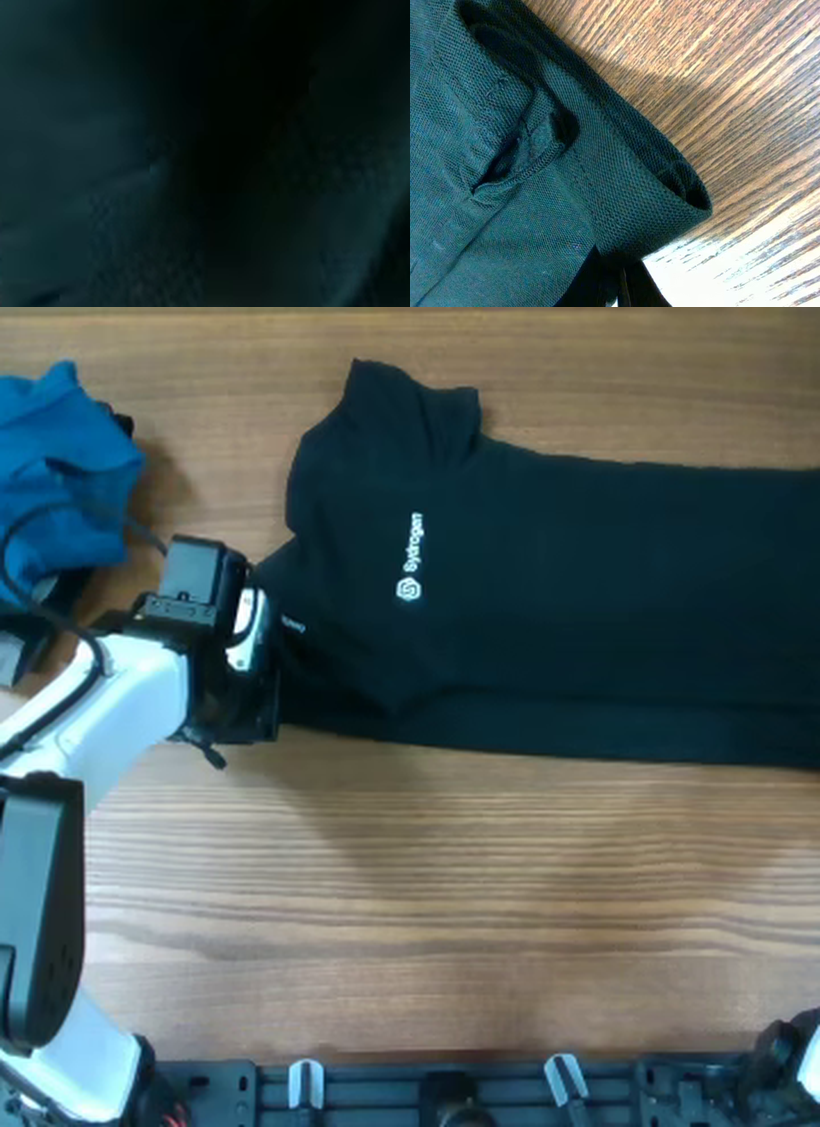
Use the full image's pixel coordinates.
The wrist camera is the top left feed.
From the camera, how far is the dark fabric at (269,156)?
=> 89mm
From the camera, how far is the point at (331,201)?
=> 89mm
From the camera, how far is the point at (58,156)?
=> 84mm
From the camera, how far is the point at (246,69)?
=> 88mm
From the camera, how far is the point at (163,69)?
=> 85mm
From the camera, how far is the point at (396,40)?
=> 89mm
